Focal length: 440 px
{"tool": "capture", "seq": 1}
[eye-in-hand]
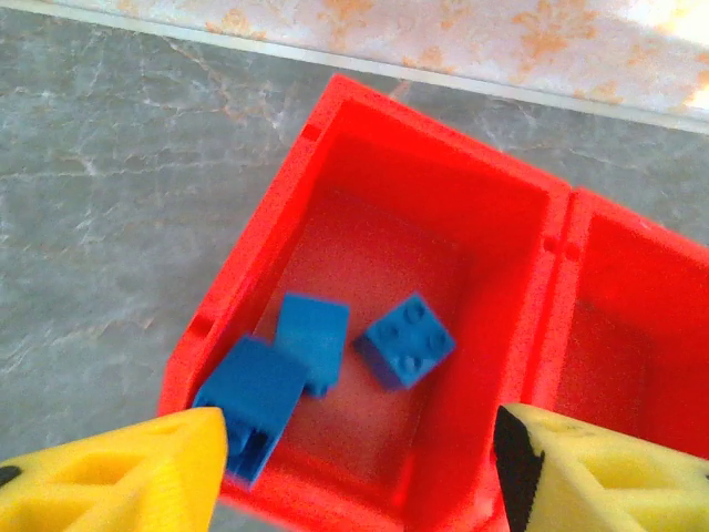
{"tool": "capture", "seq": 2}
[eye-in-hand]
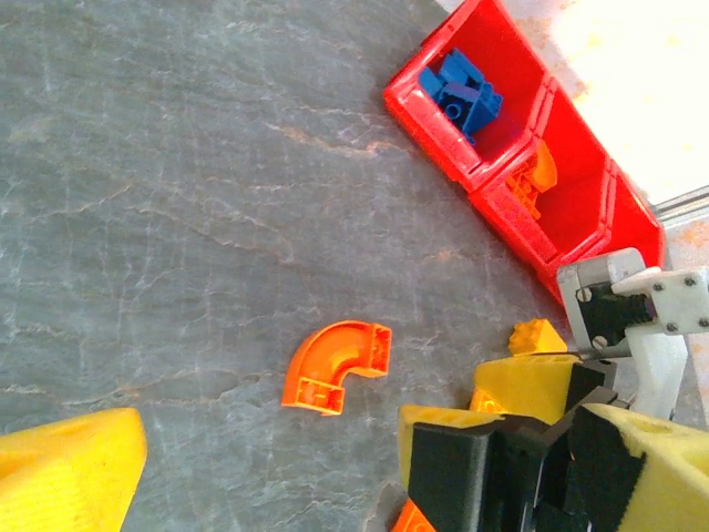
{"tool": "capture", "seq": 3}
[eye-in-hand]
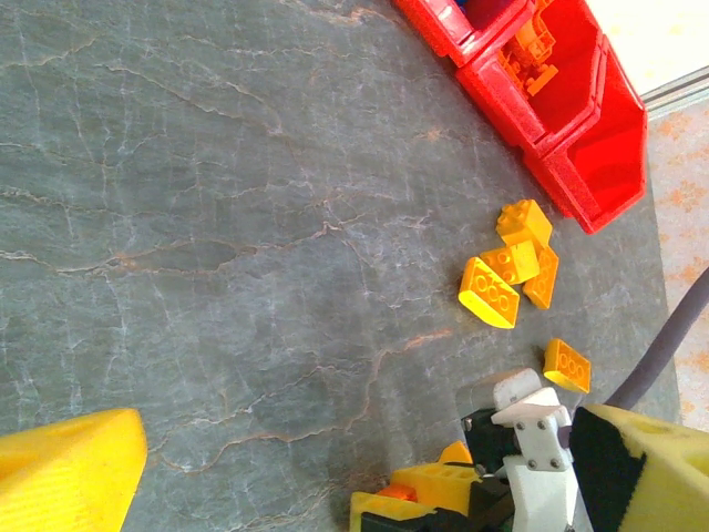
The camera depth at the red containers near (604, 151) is 525 mm.
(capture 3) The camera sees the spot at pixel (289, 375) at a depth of 249 mm.
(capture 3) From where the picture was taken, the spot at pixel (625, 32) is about 697 mm away.
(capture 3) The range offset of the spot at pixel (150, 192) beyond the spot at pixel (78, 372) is 33 mm.
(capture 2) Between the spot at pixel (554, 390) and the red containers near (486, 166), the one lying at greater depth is the red containers near (486, 166).
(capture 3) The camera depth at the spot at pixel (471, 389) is 195 mm.
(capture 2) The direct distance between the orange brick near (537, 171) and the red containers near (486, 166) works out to 107 mm.
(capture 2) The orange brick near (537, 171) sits 460 mm from the camera.
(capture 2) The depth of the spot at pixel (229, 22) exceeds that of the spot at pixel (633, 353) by 158 mm.
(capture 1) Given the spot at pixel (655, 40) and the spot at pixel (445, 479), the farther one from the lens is the spot at pixel (655, 40).
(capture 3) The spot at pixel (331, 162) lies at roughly 298 mm from the camera.
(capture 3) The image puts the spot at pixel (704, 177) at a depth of 731 mm.
